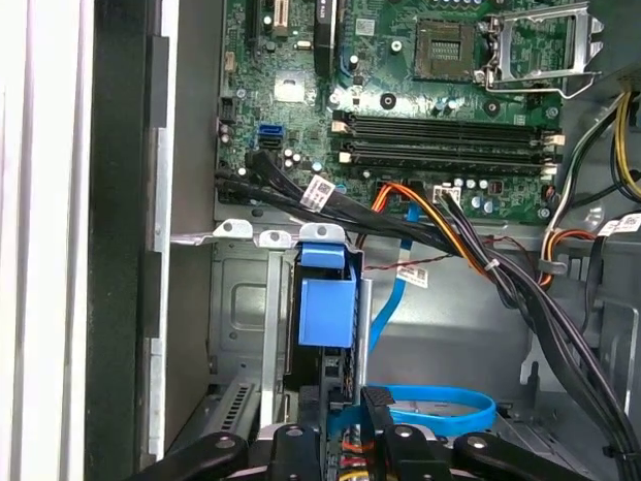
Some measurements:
more distant of the disk at (326, 310) / pixel (315, 107) - Pixel (315, 107).
the drive cage at (242, 306) distance from viewpoint - 12.3 inches.
pixel (315, 107) distance from the drive cage at (242, 306) - 6.2 inches.
depth of pixel (287, 160) - 11.5 inches.
